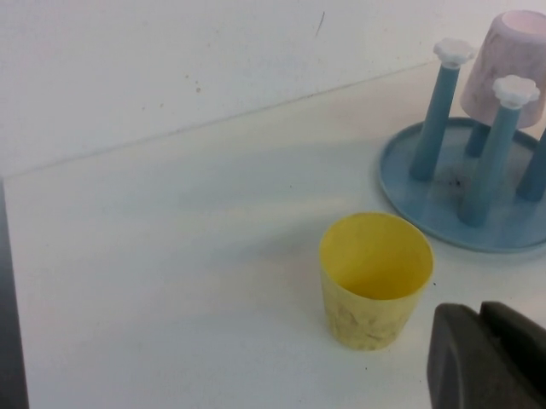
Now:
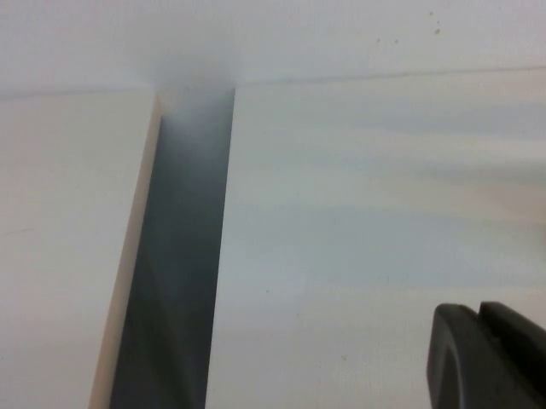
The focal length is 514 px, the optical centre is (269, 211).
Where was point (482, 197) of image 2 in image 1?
[267, 279]
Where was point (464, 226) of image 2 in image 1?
[256, 319]
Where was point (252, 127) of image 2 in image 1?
[35, 238]
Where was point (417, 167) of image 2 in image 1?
[208, 255]
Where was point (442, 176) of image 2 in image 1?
[231, 262]
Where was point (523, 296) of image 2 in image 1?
[310, 388]
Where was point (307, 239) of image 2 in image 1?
[118, 380]
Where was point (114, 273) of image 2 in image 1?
out of view
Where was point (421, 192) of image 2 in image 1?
[216, 288]
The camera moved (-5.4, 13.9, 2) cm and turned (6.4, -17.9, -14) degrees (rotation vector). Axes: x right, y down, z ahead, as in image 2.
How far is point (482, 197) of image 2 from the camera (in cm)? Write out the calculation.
Same point in image 1: (267, 279)
Lens distortion: small
Without the rotation = (267, 279) rotated by (-6.4, 17.9, 14) degrees = (408, 361)
Shift in y = 361 − 197 = 164 px
Pixels from centre = 361 − 211 = 150 px
Depth = (focal length × move down − pixels from centre × move ahead) ÷ shift = (514 × 13.9 − 150 × 2) ÷ 164 = (7144.6 − 300) ÷ 164 = 6844.6 ÷ 164 = 41.7 cm
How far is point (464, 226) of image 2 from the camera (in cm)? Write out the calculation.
Same point in image 1: (256, 319)
Lens distortion: small
Without the rotation = (256, 319) rotated by (-6.4, 17.9, 14) degrees = (386, 399)
Shift in y = 399 − 226 = 173 px
Pixels from centre = 399 − 211 = 188 px
Depth = (focal length × move down − pixels from centre × move ahead) ÷ shift = (514 × 13.9 − 188 × 2) ÷ 173 = (7144.6 − 376) ÷ 173 = 6768.6 ÷ 173 = 39.1 cm
